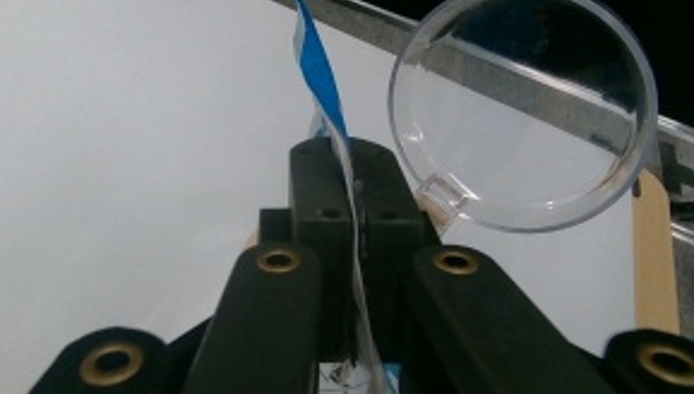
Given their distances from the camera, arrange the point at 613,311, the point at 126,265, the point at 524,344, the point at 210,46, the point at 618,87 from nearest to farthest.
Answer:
the point at 524,344, the point at 618,87, the point at 126,265, the point at 613,311, the point at 210,46

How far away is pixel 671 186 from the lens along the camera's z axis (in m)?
1.54

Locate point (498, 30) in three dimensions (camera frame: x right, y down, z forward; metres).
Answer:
(0.047, -0.052, 0.168)

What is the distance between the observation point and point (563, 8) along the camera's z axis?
0.15 m

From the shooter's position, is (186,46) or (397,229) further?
(186,46)

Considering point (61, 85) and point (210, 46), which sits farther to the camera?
point (210, 46)

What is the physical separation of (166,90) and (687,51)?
1.25 m

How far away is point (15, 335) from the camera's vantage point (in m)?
0.22

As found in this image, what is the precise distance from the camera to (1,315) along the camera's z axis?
22.2cm

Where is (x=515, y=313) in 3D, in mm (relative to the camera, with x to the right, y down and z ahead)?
(21, 15, 69)

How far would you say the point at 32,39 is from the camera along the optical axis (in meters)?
0.32

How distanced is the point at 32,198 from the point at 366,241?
9.27 inches

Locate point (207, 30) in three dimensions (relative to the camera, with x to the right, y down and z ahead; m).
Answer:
(-0.100, -0.120, 0.366)

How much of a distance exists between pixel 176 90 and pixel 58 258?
13.2cm

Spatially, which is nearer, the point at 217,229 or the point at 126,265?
the point at 126,265

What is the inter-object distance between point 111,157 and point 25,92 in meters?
0.07

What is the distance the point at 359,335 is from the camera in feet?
0.30

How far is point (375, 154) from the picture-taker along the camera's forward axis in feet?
0.41

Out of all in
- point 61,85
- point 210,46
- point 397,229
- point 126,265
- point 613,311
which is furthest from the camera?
point 210,46

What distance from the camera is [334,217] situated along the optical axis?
9.1cm

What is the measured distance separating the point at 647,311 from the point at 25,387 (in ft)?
1.13

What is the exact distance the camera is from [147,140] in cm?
29.8
